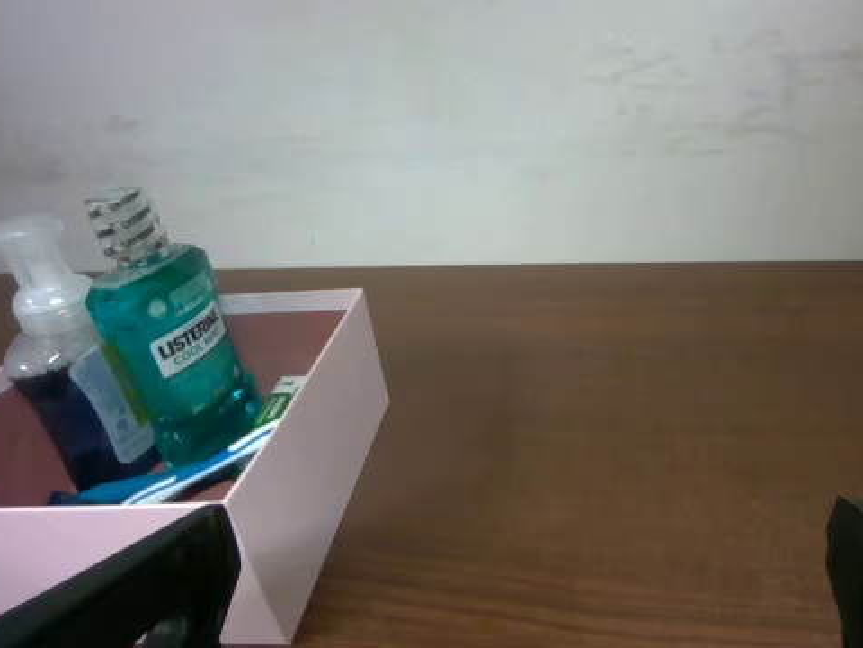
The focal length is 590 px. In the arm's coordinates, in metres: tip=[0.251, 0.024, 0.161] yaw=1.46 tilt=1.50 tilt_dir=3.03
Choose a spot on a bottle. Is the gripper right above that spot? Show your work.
Bottle: at (151, 299)
Spot straight below the gripper: below the picture
Gap right in the picture ≈ -0.212 m
Gap up in the picture ≈ 0.228 m
Picture right, in the arm's axes = (cos(yaw), sin(yaw)) = (cos(1.46), sin(1.46)) = (0.111, 0.994)
Picture up, in the arm's axes = (-sin(yaw), cos(yaw)) = (-0.994, 0.111)
Move = gap right × picture right + gap up × picture up = -0.212 × (0.111, 0.994) + 0.228 × (-0.994, 0.111) = (-0.250, -0.185) m
Goal = tip + move = (0.251, 0.024) + (-0.250, -0.185) = (0.001, -0.161) m
Distance to move = √((-0.250)² + (-0.185)²) = 0.311 m
Lined up (within 0.02 m)? 0.311 ≥ 0.02, so no
